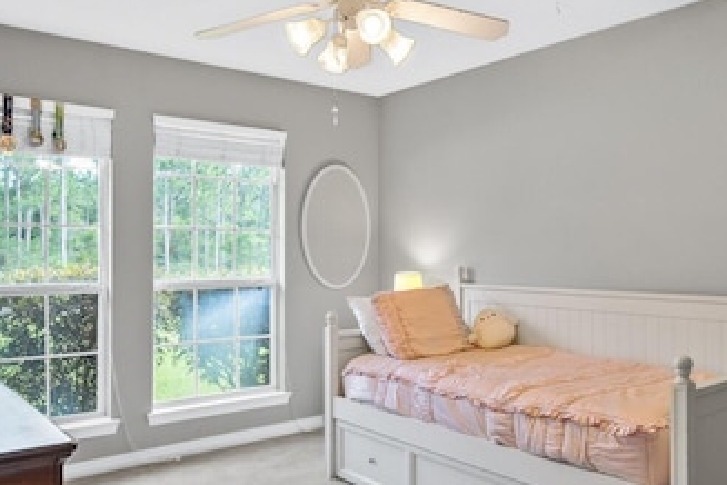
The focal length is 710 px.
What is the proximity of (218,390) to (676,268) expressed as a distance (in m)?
2.76

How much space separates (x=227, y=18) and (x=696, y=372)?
2708 mm

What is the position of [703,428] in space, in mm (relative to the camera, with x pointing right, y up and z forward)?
(1093, -595, 2187)

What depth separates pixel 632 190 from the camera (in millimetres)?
3401

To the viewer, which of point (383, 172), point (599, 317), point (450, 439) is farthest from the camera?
point (383, 172)

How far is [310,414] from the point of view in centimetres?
471

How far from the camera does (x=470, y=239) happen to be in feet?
14.2

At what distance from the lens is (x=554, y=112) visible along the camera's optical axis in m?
3.80

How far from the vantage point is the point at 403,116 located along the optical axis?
486 cm

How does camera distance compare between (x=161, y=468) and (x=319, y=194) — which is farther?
(x=319, y=194)

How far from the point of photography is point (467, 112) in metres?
4.34

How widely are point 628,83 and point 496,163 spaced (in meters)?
0.95

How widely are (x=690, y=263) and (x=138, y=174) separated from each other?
9.58 feet

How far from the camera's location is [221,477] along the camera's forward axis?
375 cm

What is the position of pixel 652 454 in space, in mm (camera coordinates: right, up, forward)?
(932, -683, 2206)

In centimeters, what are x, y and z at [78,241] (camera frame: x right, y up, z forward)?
(-152, 0, 394)

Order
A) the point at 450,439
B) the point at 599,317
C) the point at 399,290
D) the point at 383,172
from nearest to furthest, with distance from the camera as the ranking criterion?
the point at 450,439 < the point at 599,317 < the point at 399,290 < the point at 383,172

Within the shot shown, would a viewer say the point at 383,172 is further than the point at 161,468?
Yes

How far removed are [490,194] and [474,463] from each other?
71.8 inches

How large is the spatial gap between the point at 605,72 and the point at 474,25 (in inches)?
53.7

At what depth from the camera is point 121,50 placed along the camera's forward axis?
3998 mm

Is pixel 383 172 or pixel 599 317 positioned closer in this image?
pixel 599 317

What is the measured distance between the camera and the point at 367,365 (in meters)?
3.51
